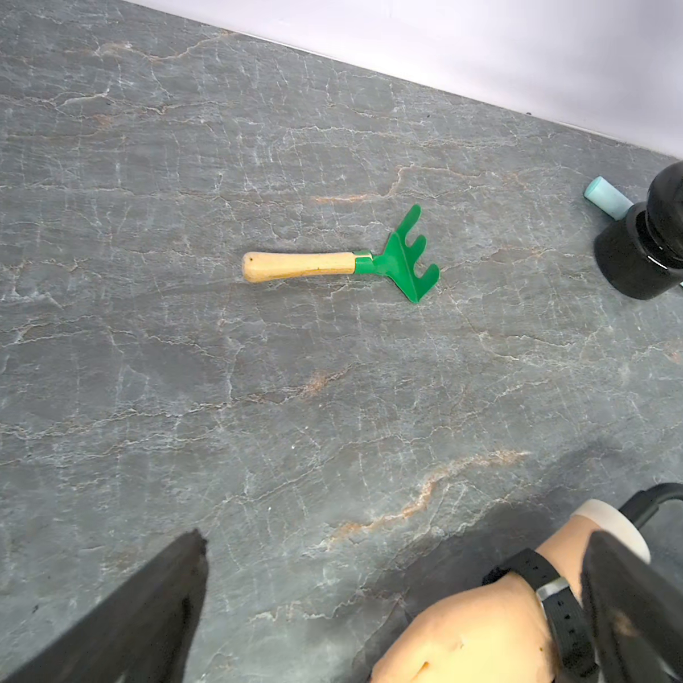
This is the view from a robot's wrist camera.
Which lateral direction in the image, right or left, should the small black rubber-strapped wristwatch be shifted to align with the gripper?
left

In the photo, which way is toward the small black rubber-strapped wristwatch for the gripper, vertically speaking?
down

